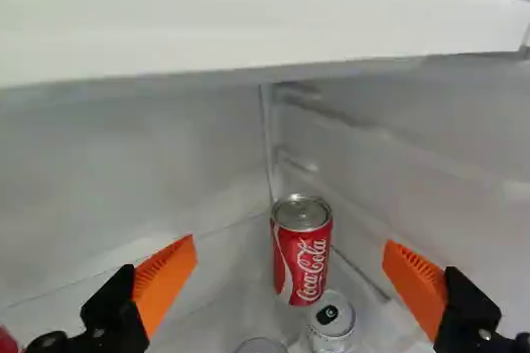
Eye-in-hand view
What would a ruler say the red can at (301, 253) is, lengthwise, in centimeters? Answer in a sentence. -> Taking its longest dimension, the red can at (301, 253) measures about 11.2 centimeters.
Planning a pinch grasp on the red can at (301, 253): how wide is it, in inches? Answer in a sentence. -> The width across the red can at (301, 253) works out to 2.0 inches.
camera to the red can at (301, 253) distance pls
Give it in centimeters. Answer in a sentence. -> The red can at (301, 253) is at a depth of 20.6 centimeters.
